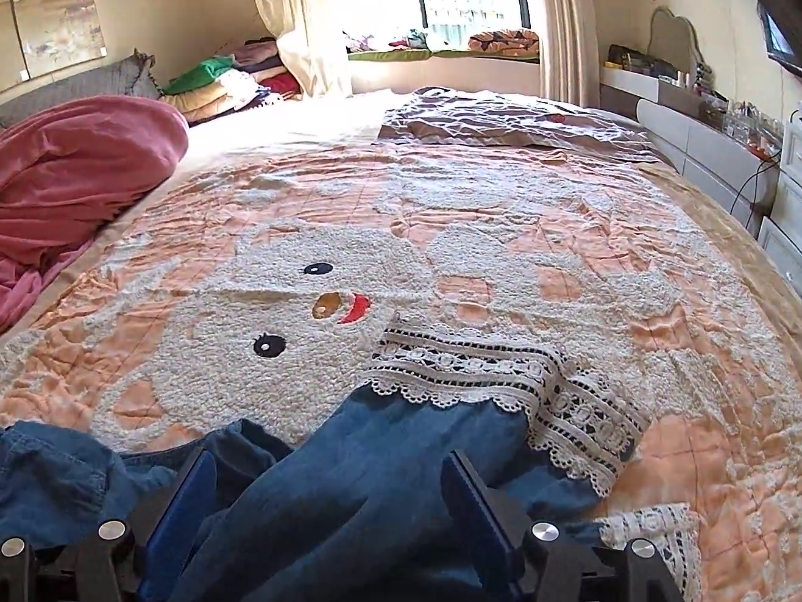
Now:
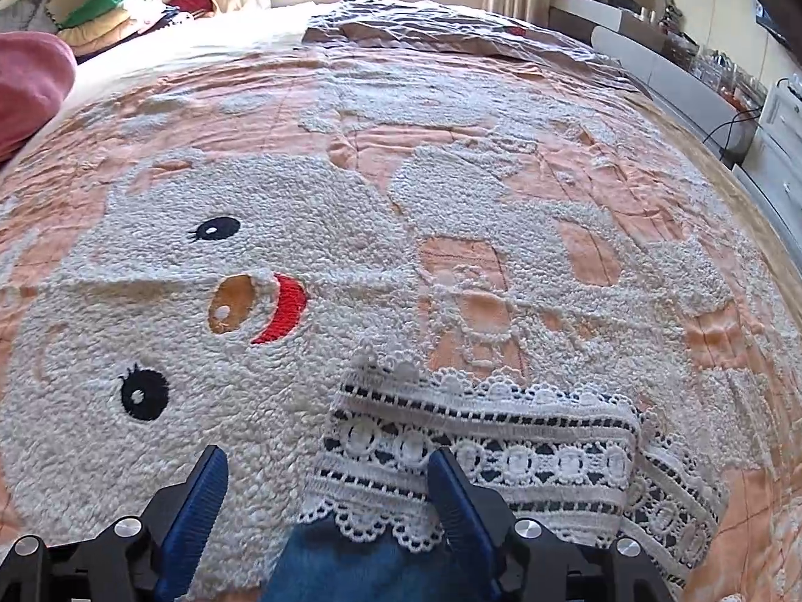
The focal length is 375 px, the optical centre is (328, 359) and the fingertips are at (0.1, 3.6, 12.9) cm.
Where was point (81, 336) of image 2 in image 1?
[226, 318]
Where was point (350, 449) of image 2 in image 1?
[383, 356]
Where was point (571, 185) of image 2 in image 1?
[557, 243]
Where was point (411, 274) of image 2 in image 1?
[430, 294]
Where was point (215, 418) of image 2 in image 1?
[312, 355]
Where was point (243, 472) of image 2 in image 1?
[325, 379]
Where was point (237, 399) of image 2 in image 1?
[326, 347]
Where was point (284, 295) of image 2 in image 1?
[357, 302]
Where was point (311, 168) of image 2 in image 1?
[378, 236]
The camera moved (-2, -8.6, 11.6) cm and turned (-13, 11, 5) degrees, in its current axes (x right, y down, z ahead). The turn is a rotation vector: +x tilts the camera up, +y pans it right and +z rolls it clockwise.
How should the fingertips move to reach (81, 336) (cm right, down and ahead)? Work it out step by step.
Match in image 1: (226, 318)
Lens distortion: significant, but it mostly cancels in the depth
Corrected for the turn = (226, 318) rotated by (13, -11, -5) degrees = (127, 235)
Parallax in y = 235 − 336 = -101 px
Pixels from centre = 235 − 359 = -124 px
Depth = (focal length × move down − pixels from centre × move ahead) / parallax = (375 × (-8.6) − (-124) × 11.6) / (-101) = (-3225 − (-1438.4)) / (-101) = -1786.6 / (-101) = 17.7 cm
Right of the camera ≈ -13.8 cm
Down from the camera ≈ -1.3 cm
From the fingertips = (right, down, depth) − fingertips = (-13.8, -1.3, 17.7) − (0.1, 3.6, 12.9) = (-13.9, -4.9, 4.8) cm
Is that point where the fingertips would close? no
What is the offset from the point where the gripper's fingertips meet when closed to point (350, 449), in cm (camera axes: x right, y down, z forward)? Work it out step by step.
Match in image 1: (383, 356)
Lens distortion: small
Corrected for the turn = (383, 356) rotated by (13, -11, -5) degrees = (307, 268)
Parallax in y = 268 − 449 = -181 px
Pixels from centre = 268 − 359 = -91 px
Depth = (focal length × move down − pixels from centre × move ahead) / parallax = (375 × (-8.6) − (-91) × 11.6) / (-181) = (-3225 − (-1055.6)) / (-181) = -2169.4 / (-181) = 12.0 cm
Right of the camera = (x − centre x) × depth / focal length = (350 − 328) × 12.0 / 375 = 0.7 cm
Down from the camera = (y − centre y) × depth / focal length = (449 − 359) × 12.0 / 375 = 2.9 cm
From the fingertips = (right, down, depth) − fingertips = (0.7, 2.9, 12.0) − (0.1, 3.6, 12.9) = (0.6, -0.7, -0.9) cm
Is that point where the fingertips would close? yes
